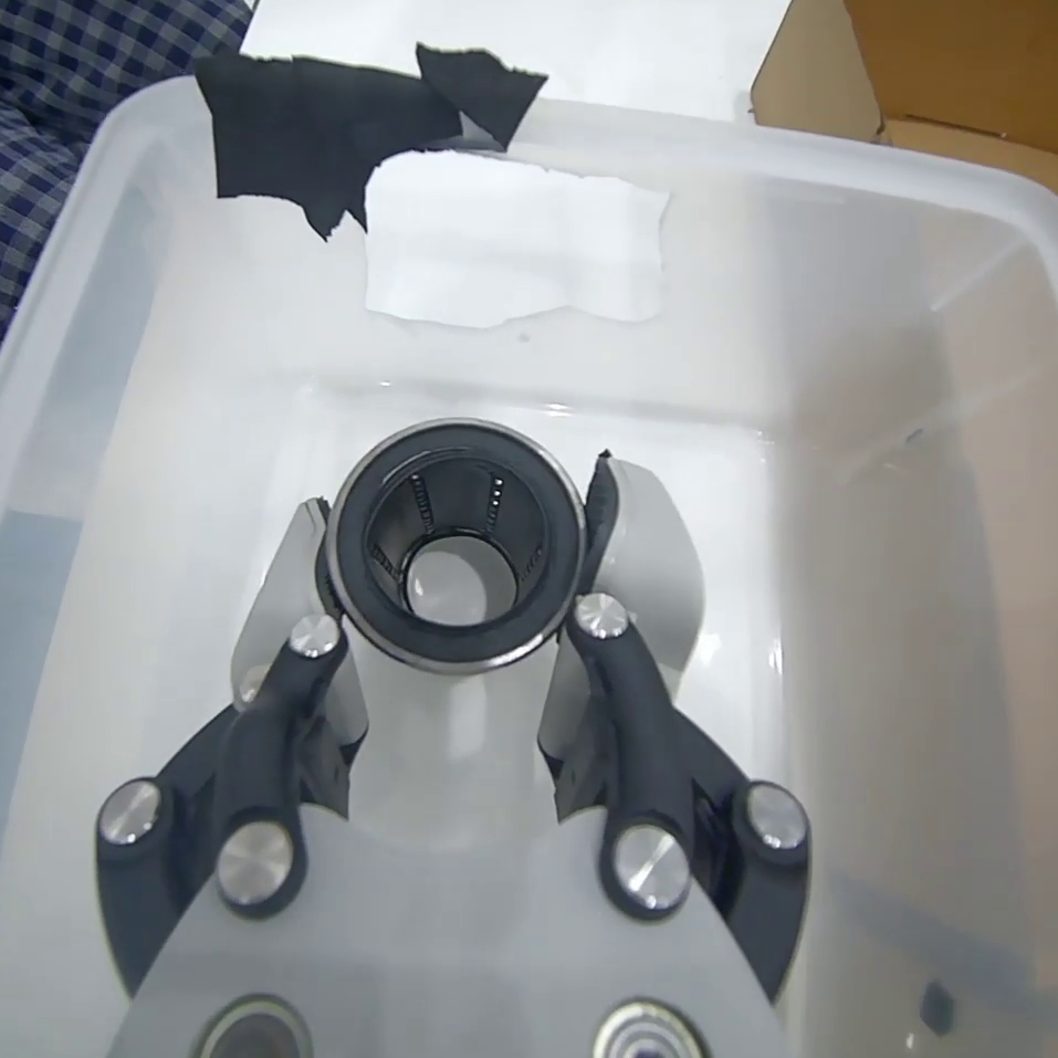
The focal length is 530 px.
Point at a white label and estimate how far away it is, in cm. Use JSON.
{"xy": [515, 255], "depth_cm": 12.8}
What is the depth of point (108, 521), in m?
0.112
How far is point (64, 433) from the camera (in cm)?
9.3
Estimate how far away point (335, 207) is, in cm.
12.0
